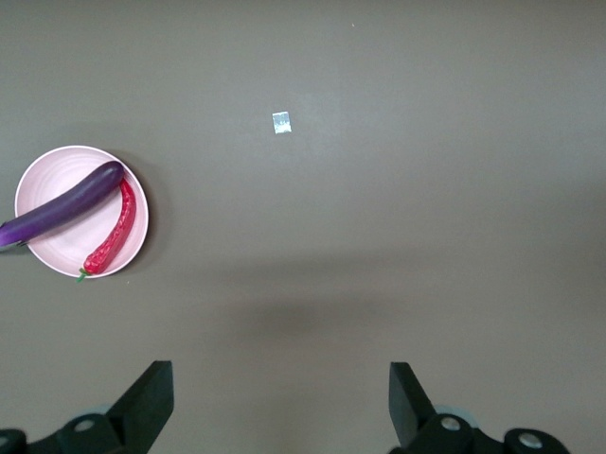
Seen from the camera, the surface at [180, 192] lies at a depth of 557 mm.
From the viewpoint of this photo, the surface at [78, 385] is 611 mm away.
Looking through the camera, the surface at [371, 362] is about 598 mm away.
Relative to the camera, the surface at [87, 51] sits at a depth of 523 mm.
